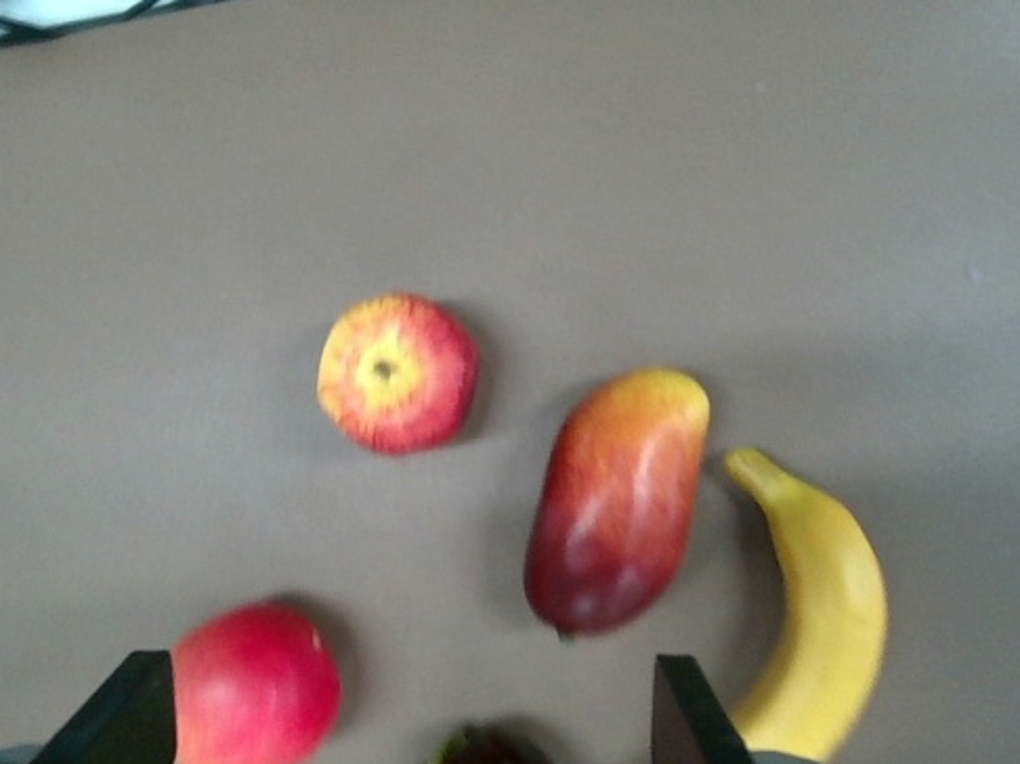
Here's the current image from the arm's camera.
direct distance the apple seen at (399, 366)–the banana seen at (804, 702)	21.8 cm.
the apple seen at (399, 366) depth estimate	33.3 cm.
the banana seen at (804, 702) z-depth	33.6 cm.
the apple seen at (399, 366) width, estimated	6.4 cm.
